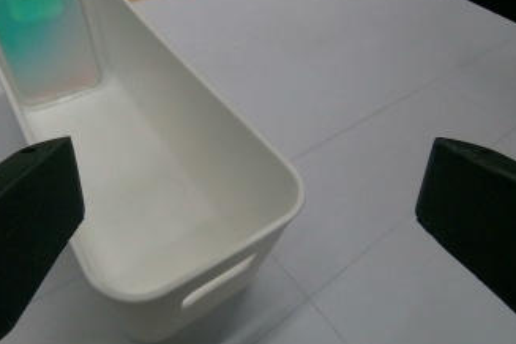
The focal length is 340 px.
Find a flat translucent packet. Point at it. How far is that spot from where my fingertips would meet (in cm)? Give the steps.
Where the fingertips would meet: at (242, 163), depth ≈ 10.8 cm
Flat translucent packet: at (38, 37), depth ≈ 28.7 cm
Forward = object depth − fingertip depth = 28.7 − 10.8 = 17.9 cm
Right of the fingertips ≈ -16.4 cm
Down from the fingertips ≈ -11.5 cm
Distance = √(forward² + right² + down²) = √(17.9² + (-16.4)² + (-11.5)²) = 26.9 cm
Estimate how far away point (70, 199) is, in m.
0.083
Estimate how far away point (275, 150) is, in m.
0.162
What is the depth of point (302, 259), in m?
0.234
